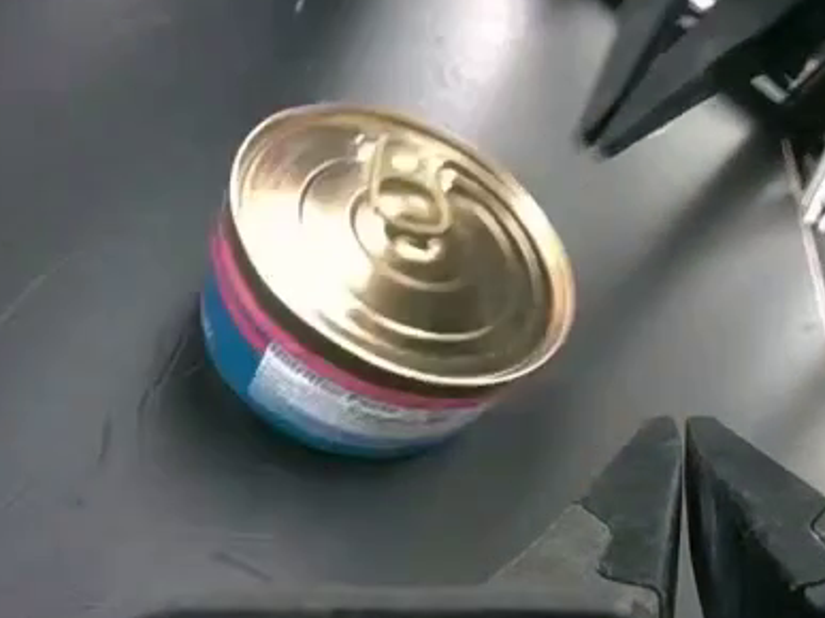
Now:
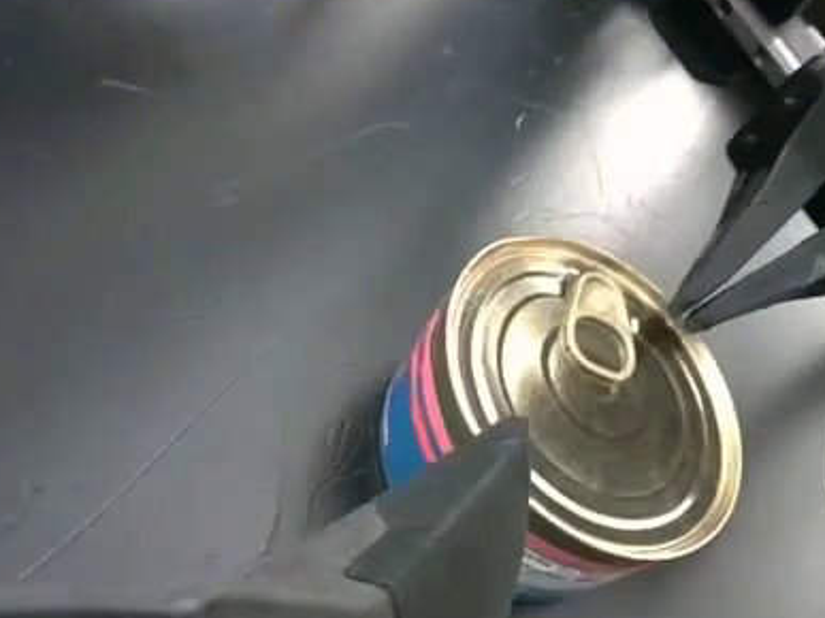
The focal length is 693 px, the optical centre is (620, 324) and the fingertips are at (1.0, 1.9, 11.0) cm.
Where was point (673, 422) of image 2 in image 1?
[499, 264]
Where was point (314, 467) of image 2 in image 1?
[148, 372]
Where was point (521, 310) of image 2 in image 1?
[319, 179]
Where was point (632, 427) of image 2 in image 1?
[457, 274]
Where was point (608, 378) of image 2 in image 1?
[424, 233]
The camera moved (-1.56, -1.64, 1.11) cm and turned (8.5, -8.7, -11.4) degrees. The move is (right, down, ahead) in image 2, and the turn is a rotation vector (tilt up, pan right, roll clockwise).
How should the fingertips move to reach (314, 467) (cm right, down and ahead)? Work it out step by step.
Same point in image 1: (148, 372)
Lens distortion: small
Corrected for the turn = (148, 372) rotated by (-8.5, 8.7, 11.4) degrees = (274, 390)
Parallax in y = 390 - 467 = -77 px
Pixels from centre = 390 - 324 = 66 px
Depth = (focal length * move down - pixels from centre * move ahead) / parallax = (693 * (-1.64) - 66 * 1.11) / (-77) = (-1136.52 - 73.26) / (-77) = -1209.78 / (-77) = 15.7 cm
Right of the camera = (x - centre x) * depth / focal length = (314 - 620) * 15.7 / 693 = -6.9 cm
Down from the camera = (y - centre y) * depth / focal length = (467 - 324) * 15.7 / 693 = 3.2 cm
From the fingertips = (right, down, depth) - fingertips = (-6.9, 3.2, 15.7) - (1.0, 1.9, 11.0) = (-7.9, 1.3, 4.7) cm
Is that point where the fingertips would close? no
